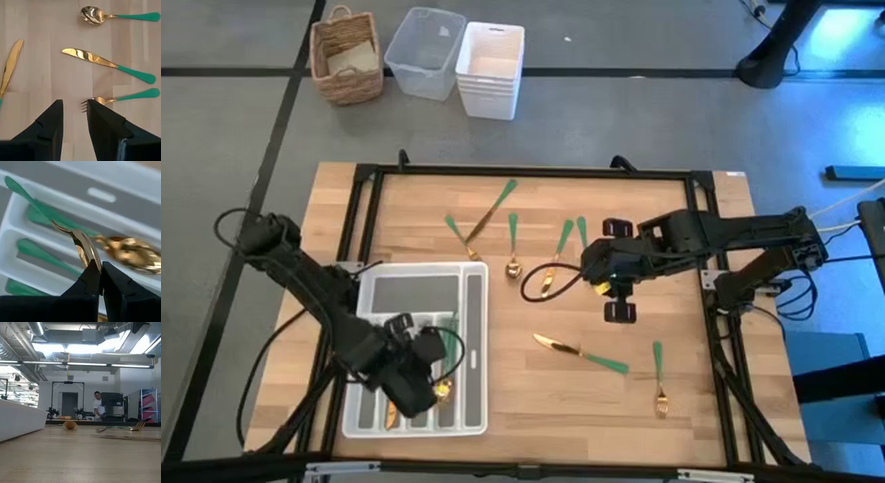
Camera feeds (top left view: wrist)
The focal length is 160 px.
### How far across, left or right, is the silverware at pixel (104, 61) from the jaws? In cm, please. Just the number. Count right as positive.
+8.9

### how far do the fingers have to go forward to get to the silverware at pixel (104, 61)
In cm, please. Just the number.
26.8

